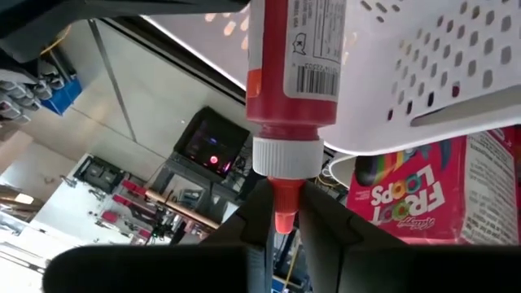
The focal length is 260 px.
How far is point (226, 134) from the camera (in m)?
2.331
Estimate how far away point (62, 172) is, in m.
4.645
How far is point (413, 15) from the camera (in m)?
0.139
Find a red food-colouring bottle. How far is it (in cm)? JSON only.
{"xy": [295, 37], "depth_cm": 7.8}
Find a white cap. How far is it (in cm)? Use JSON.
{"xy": [286, 159], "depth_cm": 9.1}
